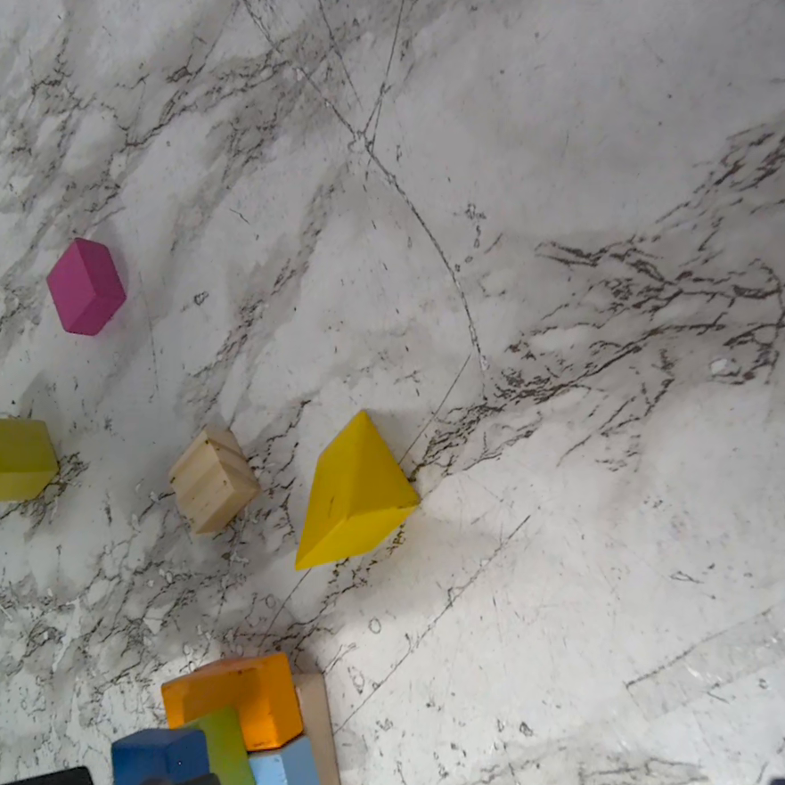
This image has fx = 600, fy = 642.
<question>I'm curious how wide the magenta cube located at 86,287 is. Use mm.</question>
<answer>Looks like 33 mm.</answer>
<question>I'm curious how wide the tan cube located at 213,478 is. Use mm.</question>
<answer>Looks like 34 mm.</answer>
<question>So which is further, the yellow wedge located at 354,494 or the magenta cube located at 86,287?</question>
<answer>That would be the magenta cube.</answer>
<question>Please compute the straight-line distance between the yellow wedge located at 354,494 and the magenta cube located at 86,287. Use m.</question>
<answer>Around 0.187 m, point to point.</answer>
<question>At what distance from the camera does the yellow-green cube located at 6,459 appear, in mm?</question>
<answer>Roughly 296 mm.</answer>
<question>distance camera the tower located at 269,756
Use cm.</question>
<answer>Somewhere near 21.2 cm.</answer>
